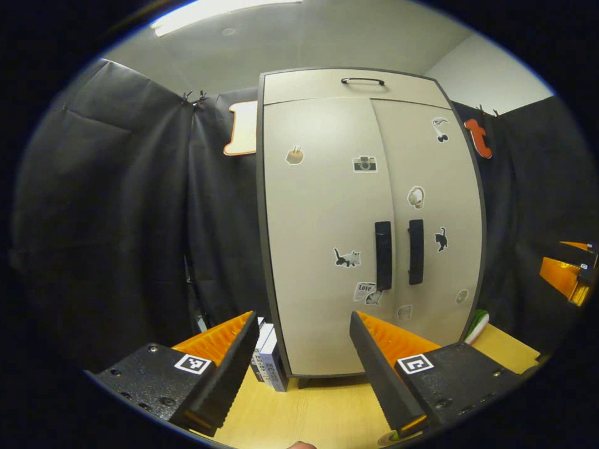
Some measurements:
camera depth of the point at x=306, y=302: 35.1 cm.
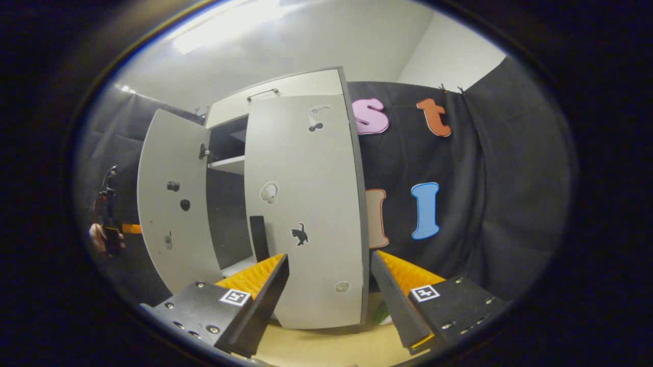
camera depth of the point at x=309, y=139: 36.1 cm.
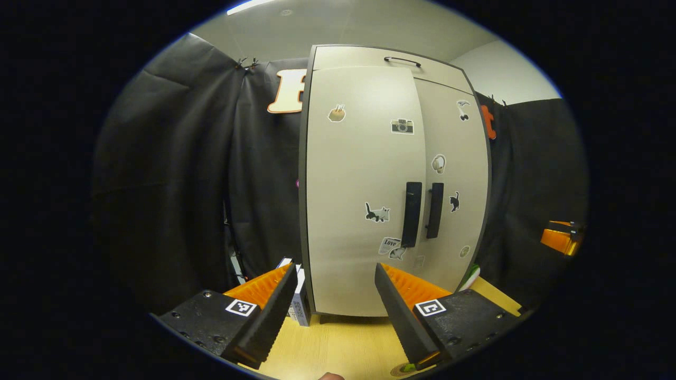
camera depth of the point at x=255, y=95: 61.9 cm.
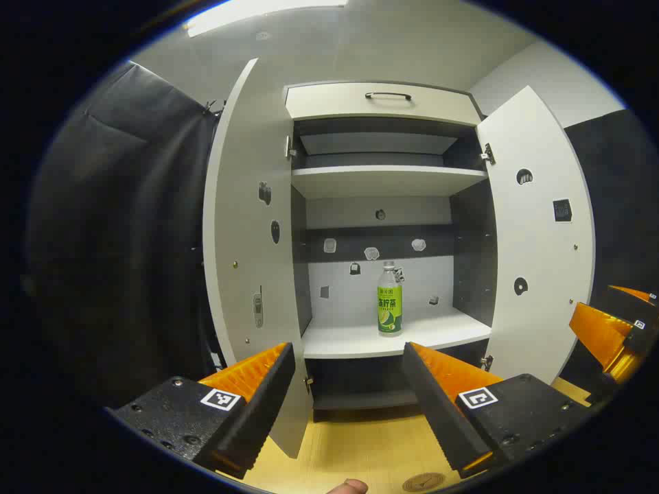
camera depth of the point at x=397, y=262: 67.1 cm.
